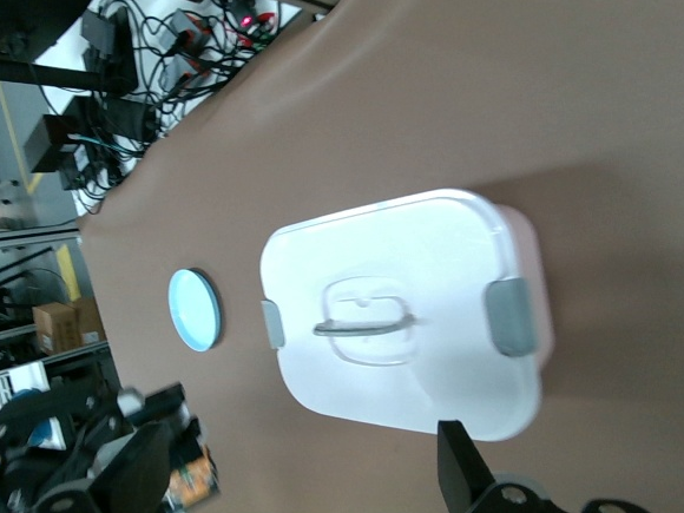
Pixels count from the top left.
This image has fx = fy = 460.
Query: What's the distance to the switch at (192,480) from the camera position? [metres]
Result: I'd say 0.289 metres.
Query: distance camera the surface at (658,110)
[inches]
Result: Around 16.6 inches.
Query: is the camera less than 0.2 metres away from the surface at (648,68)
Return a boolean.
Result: False
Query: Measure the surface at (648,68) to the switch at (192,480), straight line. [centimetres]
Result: ~51.0 centimetres
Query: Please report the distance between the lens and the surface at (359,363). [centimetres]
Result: Around 51.2 centimetres.
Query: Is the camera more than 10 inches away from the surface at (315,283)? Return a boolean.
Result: True
